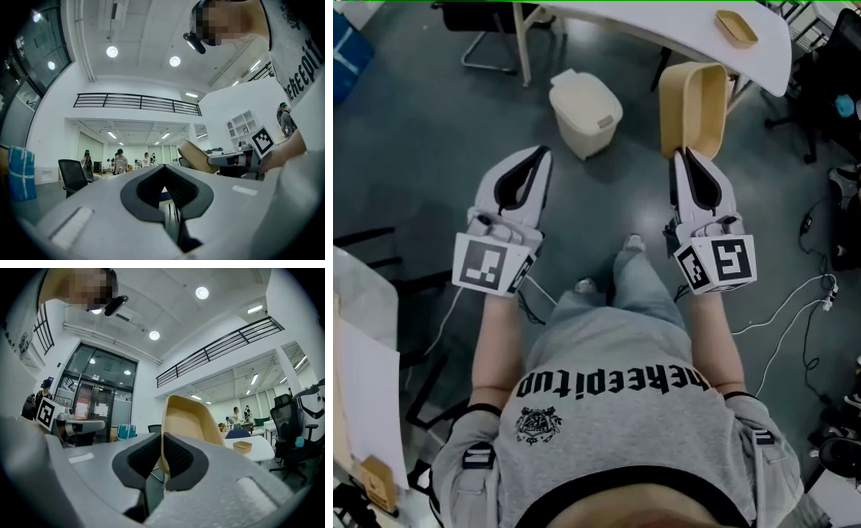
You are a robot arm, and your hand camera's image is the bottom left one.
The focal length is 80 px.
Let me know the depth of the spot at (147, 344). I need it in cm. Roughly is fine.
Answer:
roughly 381 cm
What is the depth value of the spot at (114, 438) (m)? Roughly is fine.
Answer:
roughly 2.11 m
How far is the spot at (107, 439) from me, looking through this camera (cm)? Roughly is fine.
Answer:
roughly 253 cm
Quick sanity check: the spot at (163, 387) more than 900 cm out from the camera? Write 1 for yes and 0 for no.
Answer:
0
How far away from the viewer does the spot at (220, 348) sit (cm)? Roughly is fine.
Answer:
roughly 201 cm
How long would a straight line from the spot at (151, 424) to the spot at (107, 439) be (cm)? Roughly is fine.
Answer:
roughly 208 cm
